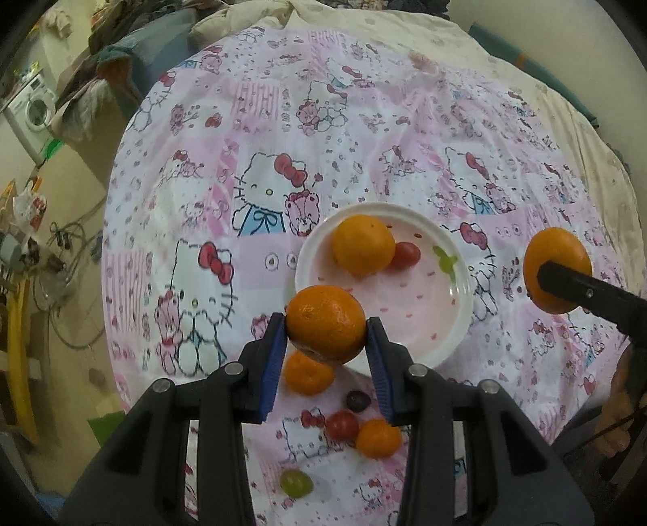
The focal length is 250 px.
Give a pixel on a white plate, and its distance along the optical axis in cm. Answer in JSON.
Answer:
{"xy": [453, 320], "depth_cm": 24.5}

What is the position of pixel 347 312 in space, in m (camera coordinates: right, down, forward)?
(0.010, 0.024, 0.111)

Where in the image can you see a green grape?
(297,483)

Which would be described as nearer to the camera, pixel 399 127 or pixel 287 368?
pixel 287 368

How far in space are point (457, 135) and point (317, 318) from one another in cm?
45.6

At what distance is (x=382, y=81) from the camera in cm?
40.6

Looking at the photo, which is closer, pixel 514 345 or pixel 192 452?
pixel 192 452

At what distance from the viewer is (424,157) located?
0.356 m

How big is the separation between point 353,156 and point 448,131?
22.5 cm

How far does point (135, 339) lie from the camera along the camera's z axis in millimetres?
213

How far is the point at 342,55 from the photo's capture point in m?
0.458

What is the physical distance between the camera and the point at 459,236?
0.299m

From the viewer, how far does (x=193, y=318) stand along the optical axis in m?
0.207

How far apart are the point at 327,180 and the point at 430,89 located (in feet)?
1.245

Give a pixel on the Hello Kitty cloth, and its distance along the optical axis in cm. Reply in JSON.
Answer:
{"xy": [283, 121], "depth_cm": 35.7}

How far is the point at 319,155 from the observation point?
32.2 centimetres

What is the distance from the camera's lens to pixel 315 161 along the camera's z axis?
319 mm

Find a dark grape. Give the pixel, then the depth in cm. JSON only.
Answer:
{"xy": [358, 401], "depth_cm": 20.7}

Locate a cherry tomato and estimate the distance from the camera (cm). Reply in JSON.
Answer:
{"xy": [405, 255], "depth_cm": 26.6}

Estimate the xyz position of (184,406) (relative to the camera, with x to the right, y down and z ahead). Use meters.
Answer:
(-0.045, 0.047, 0.060)

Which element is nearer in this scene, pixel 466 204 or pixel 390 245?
pixel 390 245

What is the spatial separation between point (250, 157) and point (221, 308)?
21.1 centimetres
